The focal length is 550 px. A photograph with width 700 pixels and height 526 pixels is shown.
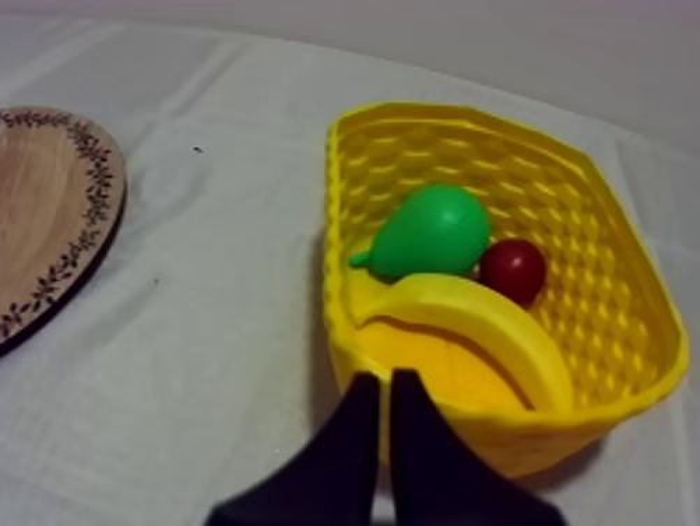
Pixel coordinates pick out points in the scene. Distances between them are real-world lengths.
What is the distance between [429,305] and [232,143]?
0.231m

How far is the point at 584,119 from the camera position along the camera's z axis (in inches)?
22.87

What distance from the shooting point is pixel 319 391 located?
11.67 inches

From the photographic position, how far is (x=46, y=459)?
0.787 feet

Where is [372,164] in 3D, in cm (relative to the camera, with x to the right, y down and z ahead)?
(1.4, -6.2, 34.0)

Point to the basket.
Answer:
[340, 153]

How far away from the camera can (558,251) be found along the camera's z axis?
0.344 metres

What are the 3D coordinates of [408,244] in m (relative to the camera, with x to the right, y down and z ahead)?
(0.036, -0.012, 0.337)

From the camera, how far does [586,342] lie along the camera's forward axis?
0.300 metres

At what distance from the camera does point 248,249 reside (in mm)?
363

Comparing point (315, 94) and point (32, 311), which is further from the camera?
point (315, 94)

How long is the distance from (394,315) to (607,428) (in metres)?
0.156

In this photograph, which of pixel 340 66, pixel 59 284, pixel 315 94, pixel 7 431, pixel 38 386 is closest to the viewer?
pixel 7 431

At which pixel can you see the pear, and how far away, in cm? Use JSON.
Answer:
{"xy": [432, 231], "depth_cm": 33.0}

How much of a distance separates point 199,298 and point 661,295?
0.266 metres

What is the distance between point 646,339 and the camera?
25.5 centimetres

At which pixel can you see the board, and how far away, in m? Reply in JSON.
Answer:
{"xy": [7, 210], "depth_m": 0.358}

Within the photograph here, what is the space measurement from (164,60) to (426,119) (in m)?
0.351

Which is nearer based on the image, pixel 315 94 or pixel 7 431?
pixel 7 431

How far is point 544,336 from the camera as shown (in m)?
0.306
